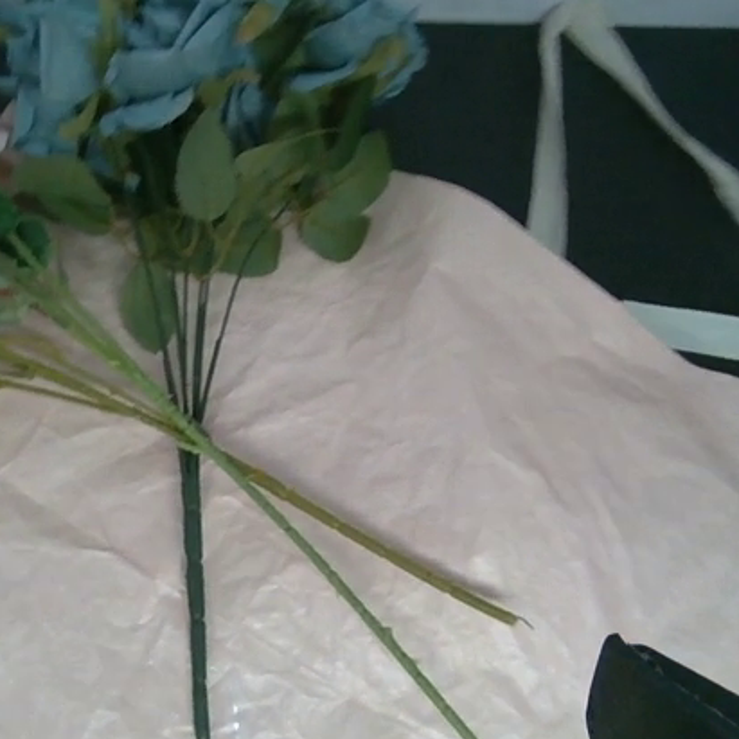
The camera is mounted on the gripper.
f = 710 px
Q1. How far in front of the tool tip does the paper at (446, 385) sit along the approach axis, ignoring sideways offset? (Unit: millimetres)
A1. Roughly 268 mm.

Q2. How far should the hand move laterally to line up with the paper? (Unit: millimetres)
A2. Looks like 89 mm to the right.

